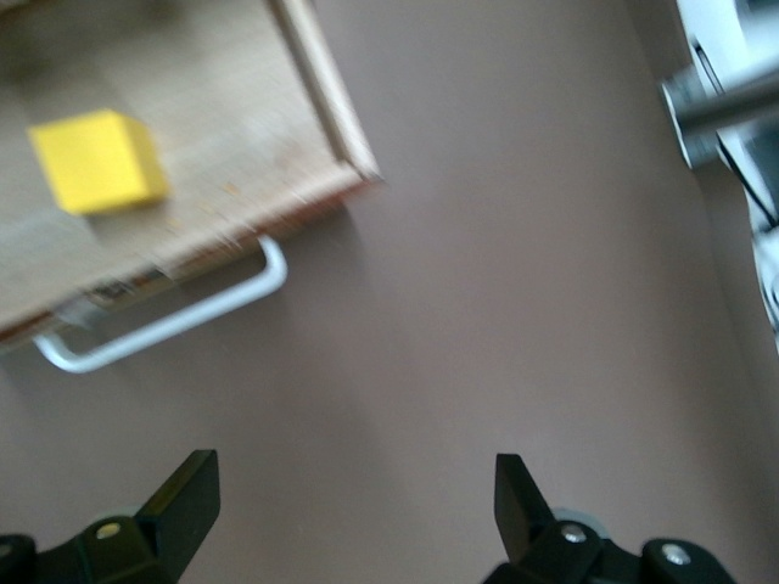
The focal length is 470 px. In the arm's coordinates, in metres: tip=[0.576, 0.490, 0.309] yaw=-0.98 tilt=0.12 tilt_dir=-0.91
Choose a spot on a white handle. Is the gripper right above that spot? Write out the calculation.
White handle: at (269, 280)
Going straight down, the gripper lands at: (341, 319)
Offset right in the picture ≈ -0.051 m
Offset up in the picture ≈ 0.052 m
Picture right, in the arm's axes = (cos(yaw), sin(yaw)) = (cos(-0.98), sin(-0.98)) = (0.557, -0.830)
Picture up, in the arm's axes = (-sin(yaw), cos(yaw)) = (0.830, 0.557)
Move = offset right × picture right + offset up × picture up = -0.051 × (0.557, -0.830) + 0.052 × (0.830, 0.557) = (0.015, 0.071) m
Target = tip + move = (0.576, 0.490) + (0.015, 0.071) = (0.591, 0.561) m
Length of the move = √(0.015² + 0.071²) = 0.073 m
Lined up (within 0.02 m)? 0.073 ≥ 0.02, so no
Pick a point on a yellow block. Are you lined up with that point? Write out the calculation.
Yellow block: at (95, 157)
Going straight down, the gripper lands at: (341, 319)
Offset right in the picture ≈ -0.144 m
Offset up in the picture ≈ 0.129 m
Picture right, in the arm's axes = (cos(yaw), sin(yaw)) = (cos(-0.98), sin(-0.98)) = (0.557, -0.830)
Picture up, in the arm's axes = (-sin(yaw), cos(yaw)) = (0.830, 0.557)
Move = offset right × picture right + offset up × picture up = -0.144 × (0.557, -0.830) + 0.129 × (0.830, 0.557) = (0.027, 0.191) m
Target = tip + move = (0.576, 0.490) + (0.027, 0.191) = (0.603, 0.681) m
Length of the move = √(0.027² + 0.191²) = 0.193 m
Lined up (within 0.02 m)? 0.193 ≥ 0.02, so no
